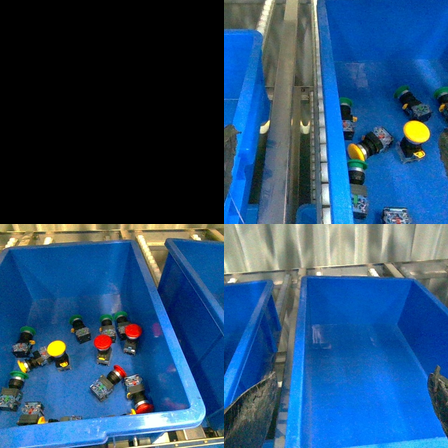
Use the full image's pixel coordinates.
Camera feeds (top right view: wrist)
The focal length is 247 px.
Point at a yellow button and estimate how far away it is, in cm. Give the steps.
Pixel: (416, 132)
Endpoints: (404, 132), (429, 132)
Size in the image = 429 - 404 = 25 px
Real size ~ 3.9 cm
Depth = focal length * real size / size in the image = 247 * 3.9 / 25 = 38.5 cm
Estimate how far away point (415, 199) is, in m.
0.37
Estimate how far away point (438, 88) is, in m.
0.56
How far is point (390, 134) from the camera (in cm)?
46.7
